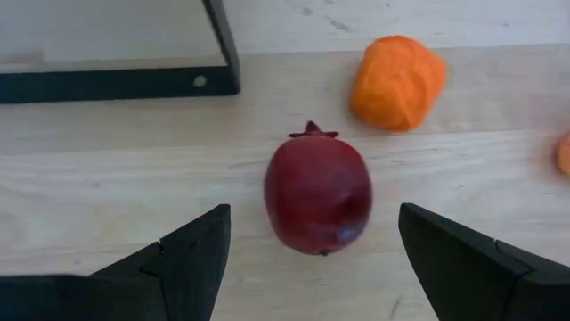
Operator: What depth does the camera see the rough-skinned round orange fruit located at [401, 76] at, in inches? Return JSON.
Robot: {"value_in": 4.8}
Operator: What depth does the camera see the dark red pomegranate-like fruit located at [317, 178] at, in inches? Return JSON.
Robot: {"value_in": 4.1}
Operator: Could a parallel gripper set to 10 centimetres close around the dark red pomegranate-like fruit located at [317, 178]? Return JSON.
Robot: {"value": true}
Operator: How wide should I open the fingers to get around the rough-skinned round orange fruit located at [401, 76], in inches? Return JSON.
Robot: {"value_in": 1.4}
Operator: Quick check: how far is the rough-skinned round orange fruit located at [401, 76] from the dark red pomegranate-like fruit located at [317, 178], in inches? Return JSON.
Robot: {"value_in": 2.4}
